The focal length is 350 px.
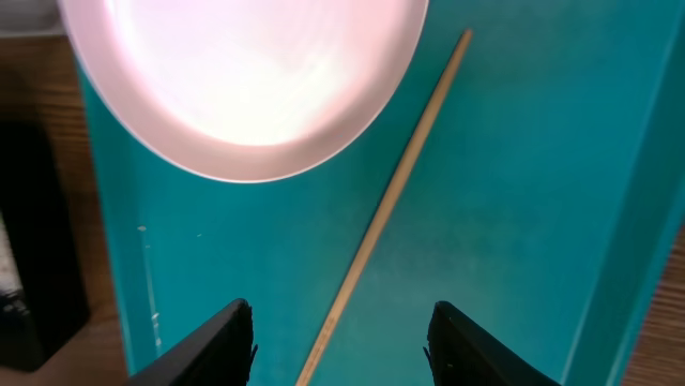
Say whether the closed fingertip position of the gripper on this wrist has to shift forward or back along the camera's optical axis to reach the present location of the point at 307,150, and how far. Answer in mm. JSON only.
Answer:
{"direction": "forward", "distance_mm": 85}

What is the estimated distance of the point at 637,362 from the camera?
7.13 inches

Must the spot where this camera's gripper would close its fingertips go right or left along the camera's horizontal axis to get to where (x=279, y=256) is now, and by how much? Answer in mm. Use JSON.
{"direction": "left", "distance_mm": 37}

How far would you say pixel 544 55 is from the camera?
0.152m

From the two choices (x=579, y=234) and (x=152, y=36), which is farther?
(x=152, y=36)

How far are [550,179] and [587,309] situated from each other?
0.240 ft

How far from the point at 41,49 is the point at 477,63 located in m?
0.265

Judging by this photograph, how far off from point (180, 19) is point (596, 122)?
21.4cm

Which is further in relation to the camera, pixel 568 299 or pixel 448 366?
pixel 568 299

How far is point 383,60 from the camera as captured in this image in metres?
0.164

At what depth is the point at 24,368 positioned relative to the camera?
250mm

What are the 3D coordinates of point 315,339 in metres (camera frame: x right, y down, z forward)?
(-0.016, 0.097, 0.227)

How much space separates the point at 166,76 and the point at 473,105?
0.167 meters

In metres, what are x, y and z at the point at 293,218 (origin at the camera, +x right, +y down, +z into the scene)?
(-0.027, 0.016, 0.206)

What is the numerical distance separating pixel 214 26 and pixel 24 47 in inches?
5.68

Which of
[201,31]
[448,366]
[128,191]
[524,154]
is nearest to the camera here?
[448,366]

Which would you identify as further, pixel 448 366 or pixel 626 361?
pixel 626 361

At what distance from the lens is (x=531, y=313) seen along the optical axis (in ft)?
0.612

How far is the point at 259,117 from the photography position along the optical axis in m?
0.190

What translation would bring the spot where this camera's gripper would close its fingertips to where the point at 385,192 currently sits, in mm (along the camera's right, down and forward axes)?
(25, -34, 92)

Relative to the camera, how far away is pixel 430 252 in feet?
0.626

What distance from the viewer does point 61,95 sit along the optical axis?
22.7 cm

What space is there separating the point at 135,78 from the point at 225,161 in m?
0.073

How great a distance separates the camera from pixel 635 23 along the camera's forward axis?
0.465 feet

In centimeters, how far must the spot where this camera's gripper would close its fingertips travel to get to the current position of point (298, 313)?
14.0

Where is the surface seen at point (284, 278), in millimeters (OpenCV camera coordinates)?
(-35, 55, 220)

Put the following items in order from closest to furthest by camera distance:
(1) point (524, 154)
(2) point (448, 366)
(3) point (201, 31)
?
(2) point (448, 366) → (1) point (524, 154) → (3) point (201, 31)
